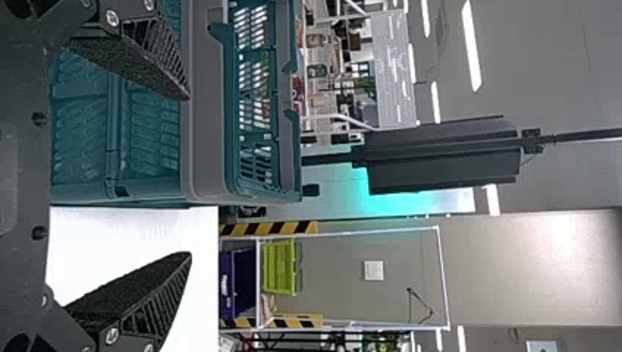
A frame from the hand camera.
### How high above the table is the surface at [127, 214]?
0.0 in

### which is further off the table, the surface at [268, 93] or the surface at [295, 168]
The surface at [295, 168]

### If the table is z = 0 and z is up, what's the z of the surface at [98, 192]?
3.5 in

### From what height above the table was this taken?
15.1 in

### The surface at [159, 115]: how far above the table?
6.1 in

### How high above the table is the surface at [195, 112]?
8.1 in

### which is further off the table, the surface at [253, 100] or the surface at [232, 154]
The surface at [232, 154]

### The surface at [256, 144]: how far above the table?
6.0 in

